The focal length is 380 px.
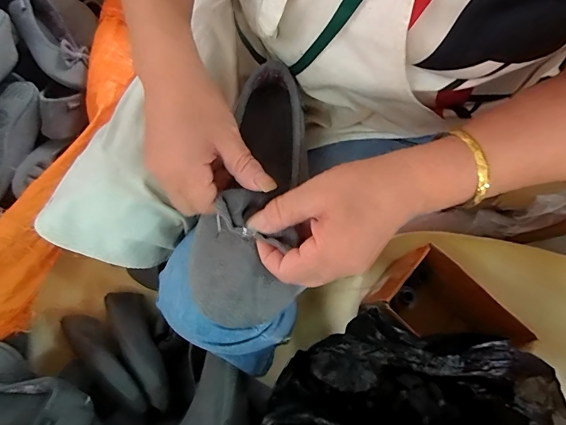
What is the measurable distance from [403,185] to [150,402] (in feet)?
1.813

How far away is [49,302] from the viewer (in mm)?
685

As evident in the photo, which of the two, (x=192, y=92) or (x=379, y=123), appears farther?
(x=379, y=123)

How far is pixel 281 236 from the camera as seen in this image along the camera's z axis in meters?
0.290

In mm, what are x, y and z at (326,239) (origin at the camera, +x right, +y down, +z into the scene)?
(29, 18, 257)

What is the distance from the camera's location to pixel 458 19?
8.17 inches

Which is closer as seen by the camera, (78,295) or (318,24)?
(318,24)

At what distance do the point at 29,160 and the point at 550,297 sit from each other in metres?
1.012

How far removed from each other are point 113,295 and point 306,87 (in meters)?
0.586

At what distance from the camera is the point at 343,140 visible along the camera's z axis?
0.393m

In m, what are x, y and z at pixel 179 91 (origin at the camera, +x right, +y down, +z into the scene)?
(-0.073, -0.086, 0.266)

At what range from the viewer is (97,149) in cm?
34.7

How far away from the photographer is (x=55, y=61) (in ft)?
2.235

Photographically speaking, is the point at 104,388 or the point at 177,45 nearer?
the point at 177,45

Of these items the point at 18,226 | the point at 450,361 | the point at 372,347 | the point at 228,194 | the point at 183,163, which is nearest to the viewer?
the point at 183,163

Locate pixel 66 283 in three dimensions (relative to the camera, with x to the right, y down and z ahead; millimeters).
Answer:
(-414, 136, 701)

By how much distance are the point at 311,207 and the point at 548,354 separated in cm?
70.7

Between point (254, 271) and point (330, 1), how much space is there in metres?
0.192

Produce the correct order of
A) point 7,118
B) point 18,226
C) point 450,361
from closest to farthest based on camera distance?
point 450,361, point 18,226, point 7,118

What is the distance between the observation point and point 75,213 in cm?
34.4

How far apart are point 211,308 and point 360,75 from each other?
0.206 meters

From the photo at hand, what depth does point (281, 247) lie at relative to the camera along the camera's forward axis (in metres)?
0.284

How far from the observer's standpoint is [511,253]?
32.65 inches
